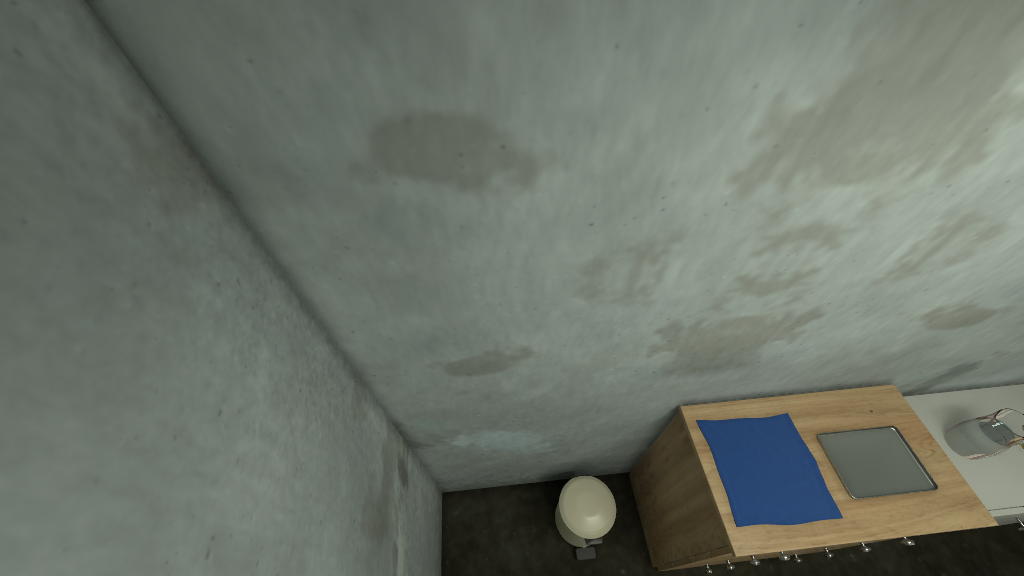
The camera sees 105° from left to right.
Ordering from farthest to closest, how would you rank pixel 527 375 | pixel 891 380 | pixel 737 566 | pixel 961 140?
pixel 737 566
pixel 891 380
pixel 527 375
pixel 961 140

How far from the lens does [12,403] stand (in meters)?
0.31

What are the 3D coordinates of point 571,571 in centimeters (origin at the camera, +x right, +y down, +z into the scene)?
(28.4, 135.5, 190.4)

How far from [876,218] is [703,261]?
0.32 meters

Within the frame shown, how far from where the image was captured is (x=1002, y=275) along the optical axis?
96.4 cm

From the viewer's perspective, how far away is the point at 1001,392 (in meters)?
1.58

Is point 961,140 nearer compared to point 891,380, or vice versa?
point 961,140

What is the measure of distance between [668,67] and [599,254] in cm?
34.0

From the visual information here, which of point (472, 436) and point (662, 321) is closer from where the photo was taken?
point (662, 321)

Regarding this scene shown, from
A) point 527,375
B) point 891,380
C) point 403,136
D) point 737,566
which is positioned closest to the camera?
point 403,136

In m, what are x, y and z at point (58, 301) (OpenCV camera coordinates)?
(-0.397, 0.012, 0.349)

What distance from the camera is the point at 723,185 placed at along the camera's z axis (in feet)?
2.17

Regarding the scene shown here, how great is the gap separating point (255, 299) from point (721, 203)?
79.2 cm

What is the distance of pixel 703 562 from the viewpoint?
153.1cm

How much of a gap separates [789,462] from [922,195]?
3.092ft

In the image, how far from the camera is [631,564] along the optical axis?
191.6 centimetres

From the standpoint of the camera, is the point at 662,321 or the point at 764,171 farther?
the point at 662,321

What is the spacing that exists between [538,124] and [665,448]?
1.51 m

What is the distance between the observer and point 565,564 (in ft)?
6.31

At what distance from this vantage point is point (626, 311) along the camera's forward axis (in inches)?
36.61

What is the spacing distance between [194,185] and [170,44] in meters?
0.17

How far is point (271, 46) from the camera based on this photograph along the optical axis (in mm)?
444

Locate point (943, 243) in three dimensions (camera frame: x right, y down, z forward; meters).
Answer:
(0.912, -0.094, 0.842)
